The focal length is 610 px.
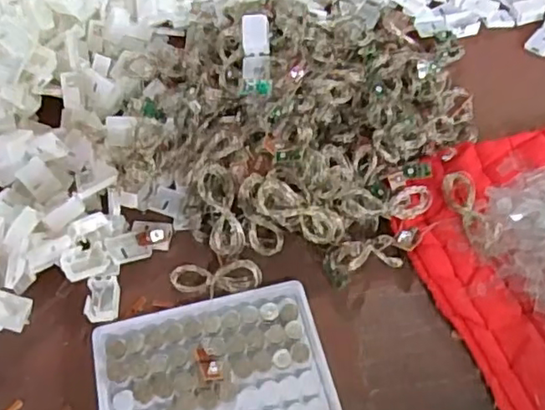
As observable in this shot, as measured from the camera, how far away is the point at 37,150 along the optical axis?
0.411 m

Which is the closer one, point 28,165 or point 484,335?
point 484,335

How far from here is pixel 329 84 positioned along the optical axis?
0.412m

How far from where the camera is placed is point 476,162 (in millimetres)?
431

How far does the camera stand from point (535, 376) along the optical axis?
347 millimetres

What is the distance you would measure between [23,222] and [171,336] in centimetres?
11.8

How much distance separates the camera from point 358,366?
356mm

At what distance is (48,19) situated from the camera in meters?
0.459

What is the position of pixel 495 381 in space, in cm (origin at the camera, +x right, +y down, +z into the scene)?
(12.7, 10.0, 34.7)

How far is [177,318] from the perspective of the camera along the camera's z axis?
372 millimetres

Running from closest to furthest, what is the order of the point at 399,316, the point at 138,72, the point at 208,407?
the point at 208,407, the point at 399,316, the point at 138,72

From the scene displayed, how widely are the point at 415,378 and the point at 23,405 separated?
22.6cm

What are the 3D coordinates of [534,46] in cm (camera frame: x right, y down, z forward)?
(21.9, -13.2, 51.0)

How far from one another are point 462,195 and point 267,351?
167mm

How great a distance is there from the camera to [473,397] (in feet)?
1.134

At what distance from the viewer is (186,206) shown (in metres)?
0.406

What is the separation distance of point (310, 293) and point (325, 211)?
5.2cm

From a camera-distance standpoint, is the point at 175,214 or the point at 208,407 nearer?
the point at 208,407

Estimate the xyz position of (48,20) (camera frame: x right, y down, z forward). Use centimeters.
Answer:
(-16.9, -13.9, 45.9)

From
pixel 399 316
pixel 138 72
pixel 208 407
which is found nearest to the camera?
pixel 208 407

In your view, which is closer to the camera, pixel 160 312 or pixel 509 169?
pixel 160 312

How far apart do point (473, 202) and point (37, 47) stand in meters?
0.321

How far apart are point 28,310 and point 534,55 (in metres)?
0.434
